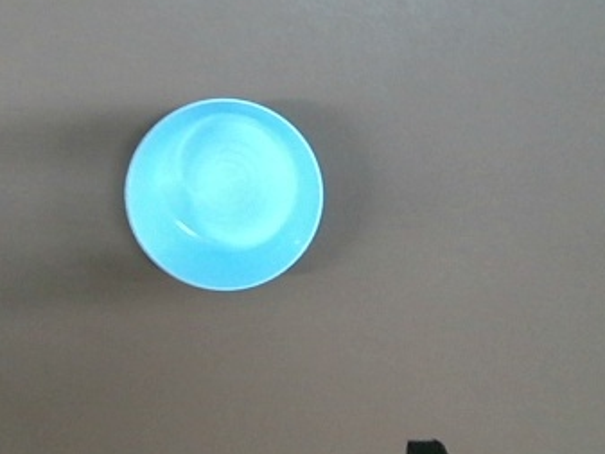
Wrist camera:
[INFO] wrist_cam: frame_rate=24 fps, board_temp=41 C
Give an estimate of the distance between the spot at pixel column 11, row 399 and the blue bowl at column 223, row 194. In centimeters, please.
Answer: about 21.9 centimeters
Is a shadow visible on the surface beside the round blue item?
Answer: Yes, there is
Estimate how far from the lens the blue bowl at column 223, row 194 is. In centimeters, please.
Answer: about 46.5 centimeters
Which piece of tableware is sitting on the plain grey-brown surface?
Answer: Bowl
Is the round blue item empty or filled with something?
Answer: Empty
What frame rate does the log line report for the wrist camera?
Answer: 24 fps
